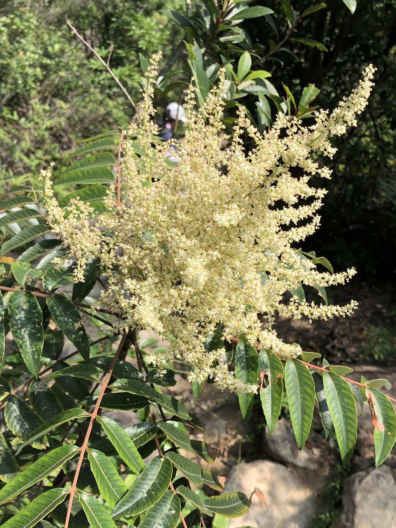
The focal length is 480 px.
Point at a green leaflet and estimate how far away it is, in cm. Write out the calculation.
Position in the image: (342, 413)
Edge pixels: (332, 372), (345, 465)
Span in the image = √((345 − 332)² + (465 − 372)²) = 94 px
Actual span ≈ 8.3 cm
Distance from the camera = focal length × actual span ÷ span in the image = 480 × 8.3 ÷ 94 = 42.4 cm
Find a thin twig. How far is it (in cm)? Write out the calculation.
Position in the image: (102, 61)
Edge pixels: (65, 17), (135, 108)
Span in the image = √((135 − 65)² + (108 − 17)²) = 115 px
Actual span ≈ 14.3 cm
Distance from the camera = focal length × actual span ÷ span in the image = 480 × 14.3 ÷ 115 = 59.7 cm
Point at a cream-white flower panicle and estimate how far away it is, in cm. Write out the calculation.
Position in the image: (213, 229)
Edge pixels: (123, 330), (366, 68)
Span in the image = √((366 − 123)² + (330 − 68)²) = 357 px
Actual span ≈ 30.8 cm
Distance from the camera = focal length × actual span ÷ span in the image = 480 × 30.8 ÷ 357 = 41.4 cm
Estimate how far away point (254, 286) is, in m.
0.40
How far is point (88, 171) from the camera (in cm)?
55.5
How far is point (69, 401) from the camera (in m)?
0.51
